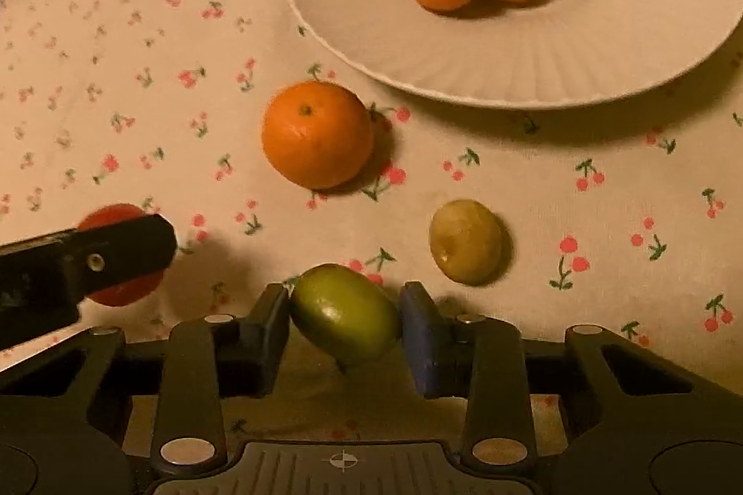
How broad is the tangerine at pixel (318, 140)? 4.3 cm wide.
For a two-finger grasp, how wide is the green fruit at pixel (338, 307)? 3.0 cm, roughly.
Who's farther from the camera here, the green fruit at pixel (338, 307) or the tangerine at pixel (318, 140)? The more distant is the tangerine.
